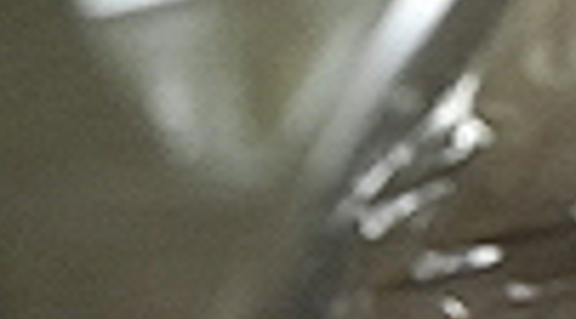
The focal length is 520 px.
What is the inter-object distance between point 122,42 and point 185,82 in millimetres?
18

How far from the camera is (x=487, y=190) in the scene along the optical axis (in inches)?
4.31

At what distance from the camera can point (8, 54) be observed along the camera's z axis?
0.12 meters

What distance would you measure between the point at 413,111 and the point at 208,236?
53mm

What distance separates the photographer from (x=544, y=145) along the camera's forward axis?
0.11 metres

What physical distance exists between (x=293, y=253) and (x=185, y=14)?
5.9 cm

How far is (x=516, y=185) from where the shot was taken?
10.8 cm

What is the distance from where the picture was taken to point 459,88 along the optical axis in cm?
11.4

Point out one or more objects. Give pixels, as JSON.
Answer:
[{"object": "trash bag", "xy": [464, 276]}]

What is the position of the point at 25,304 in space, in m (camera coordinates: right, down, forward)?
(-0.061, 0.034, 0.115)

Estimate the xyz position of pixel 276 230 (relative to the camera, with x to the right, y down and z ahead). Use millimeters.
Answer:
(-3, 16, 114)

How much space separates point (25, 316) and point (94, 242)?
0.02m

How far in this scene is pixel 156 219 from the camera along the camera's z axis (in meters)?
0.12

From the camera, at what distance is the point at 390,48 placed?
0.12 meters

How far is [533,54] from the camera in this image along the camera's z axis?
112 millimetres
